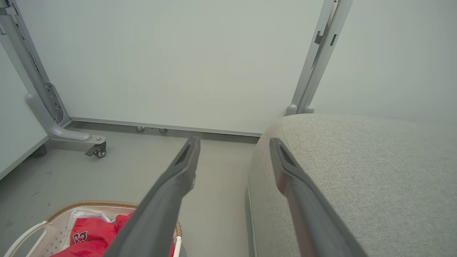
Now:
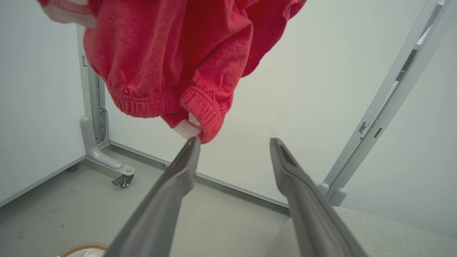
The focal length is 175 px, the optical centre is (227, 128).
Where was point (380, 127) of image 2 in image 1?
[335, 34]
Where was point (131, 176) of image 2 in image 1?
[104, 144]
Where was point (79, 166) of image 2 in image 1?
[47, 150]
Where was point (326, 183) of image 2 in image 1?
[293, 104]
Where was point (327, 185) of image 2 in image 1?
[295, 106]
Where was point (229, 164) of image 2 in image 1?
[200, 108]
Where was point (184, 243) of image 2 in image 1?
hidden
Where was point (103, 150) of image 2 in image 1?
[65, 127]
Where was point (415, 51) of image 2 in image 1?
out of view
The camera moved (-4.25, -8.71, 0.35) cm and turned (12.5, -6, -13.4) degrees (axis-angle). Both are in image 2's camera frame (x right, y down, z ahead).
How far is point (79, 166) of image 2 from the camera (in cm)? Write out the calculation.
Same point in image 1: (47, 150)
Lens distortion: too large to triangulate
Estimated depth: about 73.8 cm
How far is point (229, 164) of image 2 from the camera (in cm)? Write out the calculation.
Same point in image 1: (200, 108)
Lens distortion: small
With the camera's turn undone = (200, 108) rotated by (-12.5, 6, 13.4) degrees = (219, 143)
Disparity in y = 143 - 164 = -21 px
Pixels from centre = 143 - 128 = 15 px
Depth = (focal length * move down - pixels from centre * move ahead) / disparity = (175 * (-8.71) - 15 * 0.35) / (-21) = (-1524.25 - 5.25) / (-21) = -1529.5 / (-21) = 72.8 cm
